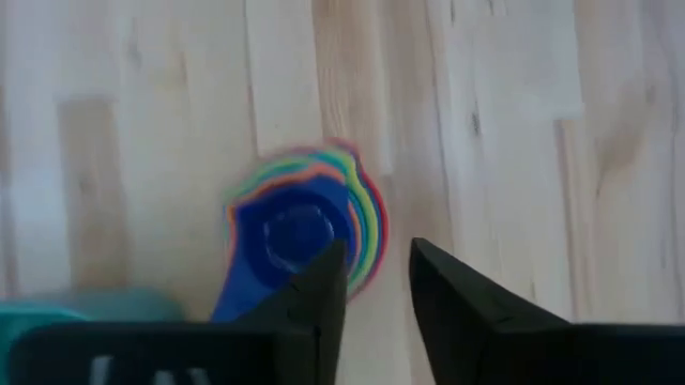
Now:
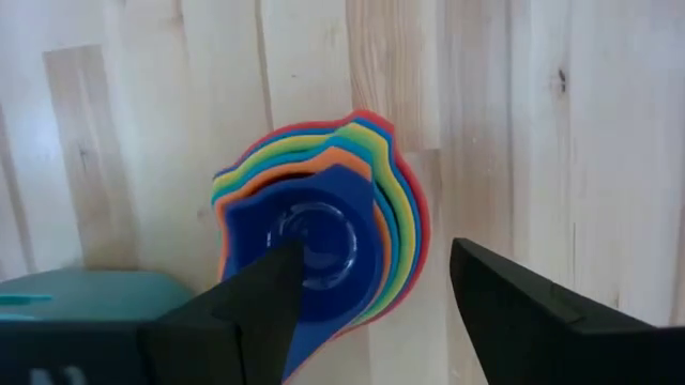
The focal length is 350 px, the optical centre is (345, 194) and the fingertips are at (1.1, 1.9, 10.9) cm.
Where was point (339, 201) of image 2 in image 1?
[322, 200]
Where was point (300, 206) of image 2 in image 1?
[292, 207]
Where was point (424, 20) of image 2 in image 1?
[376, 85]
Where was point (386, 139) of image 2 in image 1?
[354, 158]
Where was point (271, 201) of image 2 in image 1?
[271, 203]
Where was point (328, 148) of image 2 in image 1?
[313, 163]
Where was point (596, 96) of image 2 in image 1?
[499, 134]
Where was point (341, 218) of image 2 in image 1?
[320, 215]
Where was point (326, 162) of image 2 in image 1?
[313, 172]
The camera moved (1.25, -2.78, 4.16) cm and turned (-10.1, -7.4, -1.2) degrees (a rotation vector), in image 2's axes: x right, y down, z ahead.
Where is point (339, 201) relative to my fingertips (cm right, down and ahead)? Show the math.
Same point in image 1: (322, 200)
Lens distortion: small
Corrected for the turn = (322, 200) rotated by (10.1, 7.4, 1.2) degrees = (368, 138)
Disparity in y = 138 - 201 = -63 px
Pixels from centre = 138 - 194 = -56 px
Depth = (focal length * move down - pixels from centre * move ahead) / disparity = (350 * (-2.78) - (-56) * 4.16) / (-63) = (-973 - (-232.96)) / (-63) = -740.04 / (-63) = 11.7 cm
Right of the camera = (x - centre x) * depth / focal length = (339 - 345) * 11.7 / 350 = -0.2 cm
Down from the camera = (y - centre y) * depth / focal length = (201 - 194) * 11.7 / 350 = 0.2 cm
Offset = (right, down, depth) - fingertips = (-0.2, 0.2, 11.7) - (1.1, 1.9, 10.9) = (-1.3, -1.7, 0.8) cm
Between the fingers? maybe
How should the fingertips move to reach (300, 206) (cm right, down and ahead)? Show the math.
Same point in image 1: (292, 207)
Lens distortion: small
Corrected for the turn = (292, 207) rotated by (10.1, 7.4, 1.2) degrees = (338, 144)
Disparity in y = 144 - 206 = -62 px
Pixels from centre = 144 - 194 = -50 px
Depth = (focal length * move down - pixels from centre * move ahead) / disparity = (350 * (-2.78) - (-50) * 4.16) / (-62) = (-973 - (-208)) / (-62) = -765 / (-62) = 12.3 cm
Right of the camera = (x - centre x) * depth / focal length = (300 - 345) * 12.3 / 350 = -1.6 cm
Down from the camera = (y - centre y) * depth / focal length = (206 - 194) * 12.3 / 350 = 0.4 cm
Offset = (right, down, depth) - fingertips = (-1.6, 0.4, 12.3) - (1.1, 1.9, 10.9) = (-2.7, -1.5, 1.4) cm
Between the fingers? no
